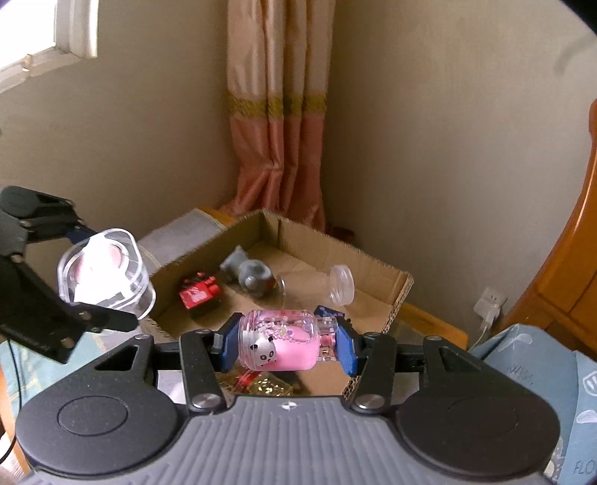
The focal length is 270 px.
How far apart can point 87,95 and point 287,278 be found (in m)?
0.555

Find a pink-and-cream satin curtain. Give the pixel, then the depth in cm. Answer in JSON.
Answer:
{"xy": [280, 112], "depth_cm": 57.7}

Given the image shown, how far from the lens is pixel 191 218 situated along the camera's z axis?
522mm

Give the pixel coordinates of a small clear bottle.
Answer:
(284,343)

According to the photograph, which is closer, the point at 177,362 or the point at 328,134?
the point at 177,362

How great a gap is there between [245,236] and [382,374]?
0.373m

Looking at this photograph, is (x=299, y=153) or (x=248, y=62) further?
(x=299, y=153)

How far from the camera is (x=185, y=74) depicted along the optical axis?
1.753 ft

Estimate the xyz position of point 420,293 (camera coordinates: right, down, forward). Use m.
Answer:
(0.476, 0.136, 0.914)

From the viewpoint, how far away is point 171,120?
1.902 ft

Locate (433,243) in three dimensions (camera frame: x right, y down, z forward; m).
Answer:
(0.463, -0.037, 0.800)

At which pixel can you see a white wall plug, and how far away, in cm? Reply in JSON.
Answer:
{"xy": [491, 304], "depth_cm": 70.4}

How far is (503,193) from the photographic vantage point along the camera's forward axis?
56.9cm

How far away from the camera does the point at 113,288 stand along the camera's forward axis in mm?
168

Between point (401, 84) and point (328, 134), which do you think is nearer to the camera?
point (401, 84)

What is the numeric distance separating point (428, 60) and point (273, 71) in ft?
1.405

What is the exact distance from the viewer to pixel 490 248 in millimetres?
663

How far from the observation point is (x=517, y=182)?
0.527m

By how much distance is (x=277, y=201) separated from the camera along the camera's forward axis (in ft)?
2.438

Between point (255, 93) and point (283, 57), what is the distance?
0.356 feet
